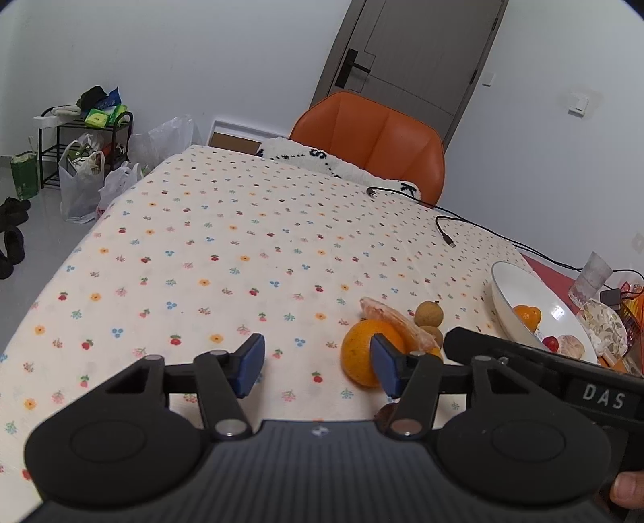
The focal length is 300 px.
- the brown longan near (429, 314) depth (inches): 9.4
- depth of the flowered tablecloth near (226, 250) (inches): 9.6
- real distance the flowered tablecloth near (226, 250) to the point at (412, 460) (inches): 8.8
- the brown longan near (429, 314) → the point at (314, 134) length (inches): 28.4
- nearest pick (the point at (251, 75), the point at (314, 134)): point at (314, 134)
